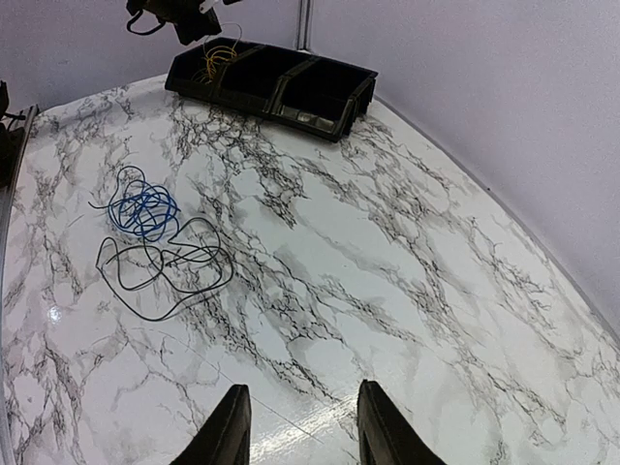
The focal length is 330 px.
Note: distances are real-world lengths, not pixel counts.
So how far is the spot at (40, 381) from the spot at (28, 280)?
=> Looks like 13.5 cm.
please estimate depth for the spot at (40, 381)
=> Roughly 24.2 cm.
Determine whether the spot at (28, 280) is positioned farther from the camera than the spot at (465, 40). True or false?
=> false
